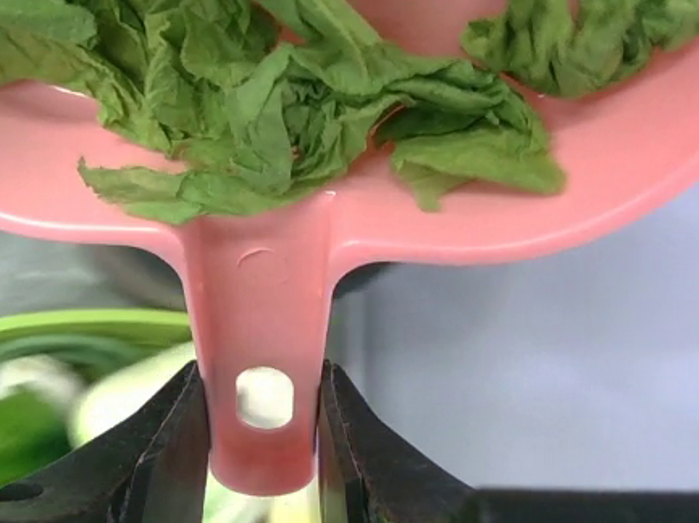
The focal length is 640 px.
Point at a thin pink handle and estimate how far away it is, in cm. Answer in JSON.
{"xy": [259, 281], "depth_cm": 12.5}
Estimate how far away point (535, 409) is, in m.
0.40
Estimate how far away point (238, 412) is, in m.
0.14
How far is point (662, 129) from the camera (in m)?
0.09
